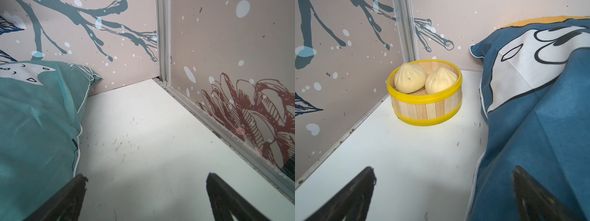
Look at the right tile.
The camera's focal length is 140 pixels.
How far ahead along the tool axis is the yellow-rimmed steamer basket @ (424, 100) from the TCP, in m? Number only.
0.155
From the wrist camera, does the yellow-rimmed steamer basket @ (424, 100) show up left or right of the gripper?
left
